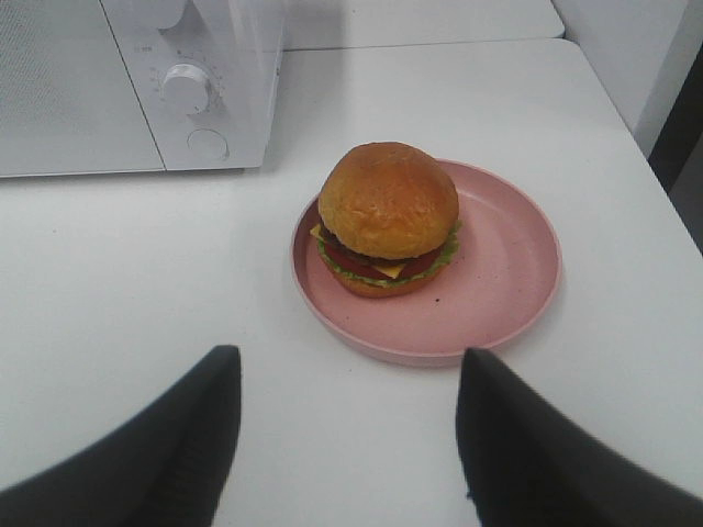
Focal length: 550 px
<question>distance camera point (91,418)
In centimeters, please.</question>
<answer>36.6 centimeters.</answer>
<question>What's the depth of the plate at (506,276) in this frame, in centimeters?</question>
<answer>41.8 centimeters.</answer>
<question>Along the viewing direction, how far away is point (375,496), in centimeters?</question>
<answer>32.5 centimeters.</answer>
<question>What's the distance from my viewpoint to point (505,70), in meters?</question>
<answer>0.613 meters.</answer>
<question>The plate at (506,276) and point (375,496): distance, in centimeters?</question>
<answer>18.7 centimeters.</answer>
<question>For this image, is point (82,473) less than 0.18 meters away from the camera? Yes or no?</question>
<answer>Yes.</answer>
